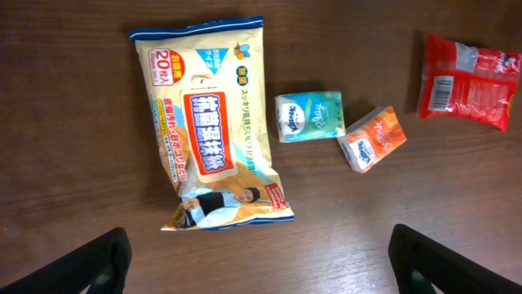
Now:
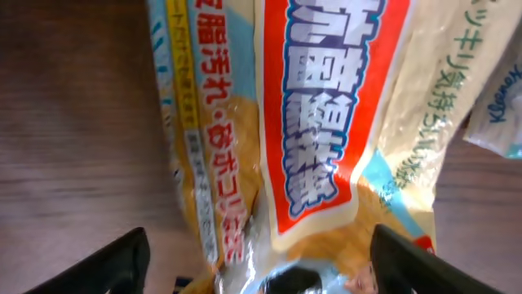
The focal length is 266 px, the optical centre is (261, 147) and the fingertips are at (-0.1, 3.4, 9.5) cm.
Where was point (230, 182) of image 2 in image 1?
[178, 151]
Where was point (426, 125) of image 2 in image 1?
[245, 130]
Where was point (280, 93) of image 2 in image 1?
[194, 128]
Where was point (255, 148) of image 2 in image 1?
[186, 143]
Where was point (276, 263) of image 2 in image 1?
[201, 185]
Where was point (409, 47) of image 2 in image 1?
[230, 108]
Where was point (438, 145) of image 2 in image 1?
[252, 137]
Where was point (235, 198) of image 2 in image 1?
[181, 157]
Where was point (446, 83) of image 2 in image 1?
[245, 116]
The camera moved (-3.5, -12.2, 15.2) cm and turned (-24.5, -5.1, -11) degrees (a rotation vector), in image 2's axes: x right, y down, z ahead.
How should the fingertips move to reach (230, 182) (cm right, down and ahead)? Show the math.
Same point in image 1: (178, 151)
Lens distortion: small
With the camera's turn undone = (178, 151) rotated by (24.5, 5.1, 11) degrees = (209, 17)
Disparity in y = 17 - 182 = -165 px
Pixels from centre = 17 - 147 = -130 px
Depth = (focal length * move down - pixels from centre * move ahead) / disparity = (266 * (-12.2) - (-130) * 15.2) / (-165) = (-3245.2 - (-1976)) / (-165) = -1269.2 / (-165) = 7.7 cm
Right of the camera = (x - centre x) * depth / focal length = (230 - 261) * 7.7 / 266 = -0.9 cm
Down from the camera = (y - centre y) * depth / focal length = (182 - 147) * 7.7 / 266 = 1.0 cm
Offset = (right, down, depth) - fingertips = (-0.9, 1.0, 7.7) - (-0.1, 3.4, 9.5) = (-0.8, -2.4, -1.8) cm
Would closing now pinch that exact spot? no
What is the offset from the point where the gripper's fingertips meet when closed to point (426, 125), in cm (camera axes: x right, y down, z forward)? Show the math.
Same point in image 1: (245, 130)
Lens distortion: small
With the camera's turn undone = (245, 130) rotated by (24.5, 5.1, 11) degrees = (284, 5)
Disparity in x = 284 - 426 = -142 px
Pixels from centre = 284 - 261 = 23 px
Depth = (focal length * move right - pixels from centre * move ahead) / disparity = (266 * (-3.5) - 23 * 15.2) / (-142) = (-931 - 349.6) / (-142) = -1280.6 / (-142) = 9.0 cm
Right of the camera = (x - centre x) * depth / focal length = (426 - 261) * 9.0 / 266 = 5.6 cm
Down from the camera = (y - centre y) * depth / focal length = (125 - 147) * 9.0 / 266 = -0.7 cm
Offset = (right, down, depth) - fingertips = (5.6, -0.7, 9.0) - (-0.1, 3.4, 9.5) = (5.7, -4.1, -0.5) cm
Would closing now pinch that exact spot? no
